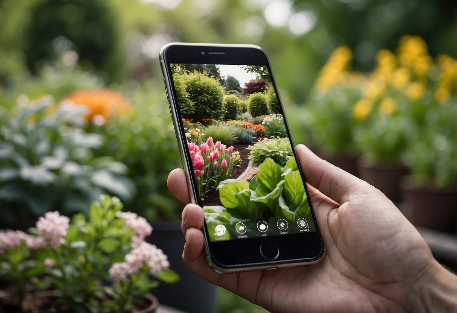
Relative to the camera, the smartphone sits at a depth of 14 in.
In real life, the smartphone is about 6 in long.
